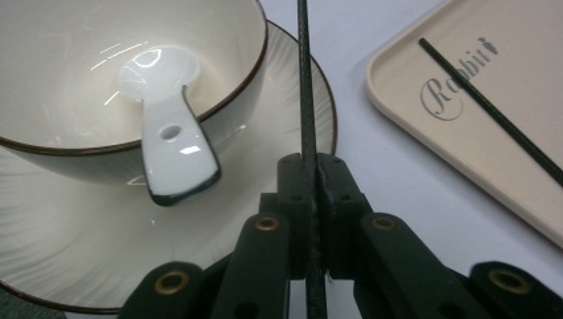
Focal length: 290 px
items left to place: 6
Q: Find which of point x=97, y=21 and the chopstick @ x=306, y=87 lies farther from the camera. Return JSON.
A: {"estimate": "point x=97, y=21"}
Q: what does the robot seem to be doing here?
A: It seems to be moving thin dark sticks, likely chopsticks, while setting or clearing tableware.
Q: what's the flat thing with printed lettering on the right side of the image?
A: a pale pinkish-beige tray
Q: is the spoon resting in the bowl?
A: Yes, the spoon is in the bowl with its handle over the rim.
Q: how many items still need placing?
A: 6 items
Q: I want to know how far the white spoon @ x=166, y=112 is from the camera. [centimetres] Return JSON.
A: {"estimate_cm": 8.9}
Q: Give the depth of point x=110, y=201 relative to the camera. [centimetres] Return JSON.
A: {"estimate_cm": 14.7}
